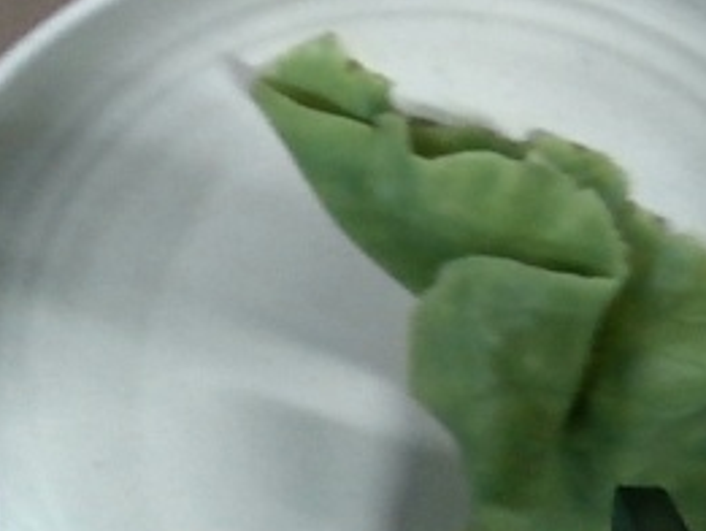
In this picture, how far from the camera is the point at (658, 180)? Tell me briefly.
Depth: 176 mm.
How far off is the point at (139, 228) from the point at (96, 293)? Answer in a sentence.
They're about 16 mm apart.
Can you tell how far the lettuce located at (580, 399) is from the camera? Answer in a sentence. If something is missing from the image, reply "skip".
It's 179 mm away.
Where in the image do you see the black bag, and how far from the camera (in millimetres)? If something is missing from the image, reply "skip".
skip
